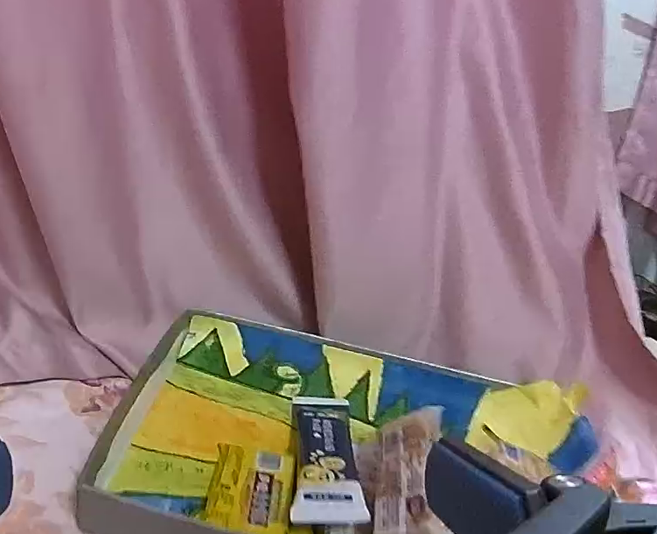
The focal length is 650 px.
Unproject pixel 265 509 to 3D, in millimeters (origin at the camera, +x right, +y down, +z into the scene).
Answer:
(-34, 143, 363)

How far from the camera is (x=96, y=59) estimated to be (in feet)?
1.46

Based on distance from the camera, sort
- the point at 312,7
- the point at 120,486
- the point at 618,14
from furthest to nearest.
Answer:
the point at 618,14
the point at 312,7
the point at 120,486

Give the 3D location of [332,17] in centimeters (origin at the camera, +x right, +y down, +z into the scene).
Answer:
(0.8, -18.6, 45.9)

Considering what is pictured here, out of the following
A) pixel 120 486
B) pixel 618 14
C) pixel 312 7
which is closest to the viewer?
pixel 120 486

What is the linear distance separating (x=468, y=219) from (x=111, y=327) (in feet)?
1.06

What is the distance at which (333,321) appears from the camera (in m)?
0.56

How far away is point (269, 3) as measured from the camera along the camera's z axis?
48.1cm

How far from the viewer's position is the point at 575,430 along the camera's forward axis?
19.99 inches

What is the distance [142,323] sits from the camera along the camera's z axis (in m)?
0.53

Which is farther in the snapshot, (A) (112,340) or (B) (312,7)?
(A) (112,340)

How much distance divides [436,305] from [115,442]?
0.31m

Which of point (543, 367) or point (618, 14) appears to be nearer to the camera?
point (543, 367)

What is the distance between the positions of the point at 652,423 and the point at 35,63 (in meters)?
0.59

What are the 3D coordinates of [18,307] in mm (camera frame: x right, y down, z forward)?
(-254, 33, 491)

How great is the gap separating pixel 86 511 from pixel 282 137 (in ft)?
1.08

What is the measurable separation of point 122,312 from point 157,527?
0.24 metres

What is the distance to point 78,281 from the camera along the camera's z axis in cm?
49.7

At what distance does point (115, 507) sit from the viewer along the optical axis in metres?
0.32

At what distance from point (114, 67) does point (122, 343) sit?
225 millimetres

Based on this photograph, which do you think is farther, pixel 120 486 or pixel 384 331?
pixel 384 331

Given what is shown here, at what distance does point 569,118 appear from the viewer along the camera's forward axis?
0.56m

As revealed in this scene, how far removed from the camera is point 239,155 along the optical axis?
1.719ft
